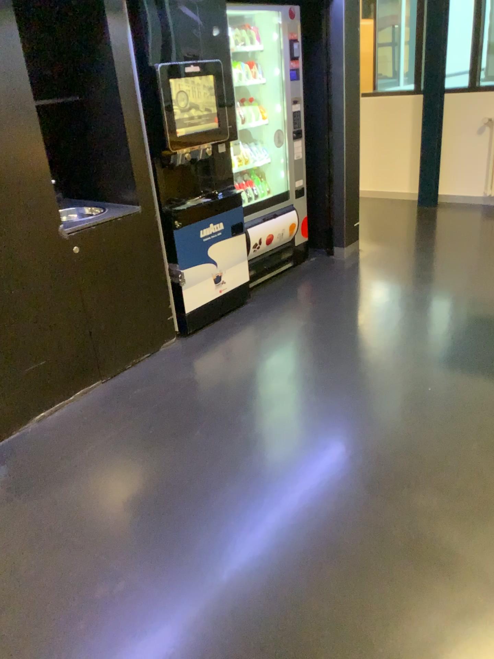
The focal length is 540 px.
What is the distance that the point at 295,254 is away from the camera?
14.1ft

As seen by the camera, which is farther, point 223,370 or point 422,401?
point 223,370

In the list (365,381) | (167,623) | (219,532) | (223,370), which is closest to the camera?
(167,623)

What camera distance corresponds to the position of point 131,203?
113 inches

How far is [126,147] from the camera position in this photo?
9.16 feet

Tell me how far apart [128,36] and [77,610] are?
99.0 inches

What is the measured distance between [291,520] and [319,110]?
3098 millimetres

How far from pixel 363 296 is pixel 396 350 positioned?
786mm

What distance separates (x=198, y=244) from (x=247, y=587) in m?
2.09

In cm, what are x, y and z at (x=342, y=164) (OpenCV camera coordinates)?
(74, -121, 419)

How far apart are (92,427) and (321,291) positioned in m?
1.93

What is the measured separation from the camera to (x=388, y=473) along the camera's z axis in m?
2.09

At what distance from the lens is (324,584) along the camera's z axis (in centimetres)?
167

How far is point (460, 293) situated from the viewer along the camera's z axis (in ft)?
11.7

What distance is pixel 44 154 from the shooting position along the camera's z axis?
10.3 feet

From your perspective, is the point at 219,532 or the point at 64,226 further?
the point at 64,226

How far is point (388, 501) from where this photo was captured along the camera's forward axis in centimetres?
196

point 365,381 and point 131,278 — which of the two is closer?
point 365,381

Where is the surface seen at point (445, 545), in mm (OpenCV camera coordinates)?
(643, 721, 1759)

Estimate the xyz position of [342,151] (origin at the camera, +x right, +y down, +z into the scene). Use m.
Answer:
(0.73, -1.29, 4.14)

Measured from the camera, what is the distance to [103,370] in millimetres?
2910

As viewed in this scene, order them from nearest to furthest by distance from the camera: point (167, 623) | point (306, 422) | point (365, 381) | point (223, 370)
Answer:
point (167, 623) < point (306, 422) < point (365, 381) < point (223, 370)

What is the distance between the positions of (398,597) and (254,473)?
2.37 feet
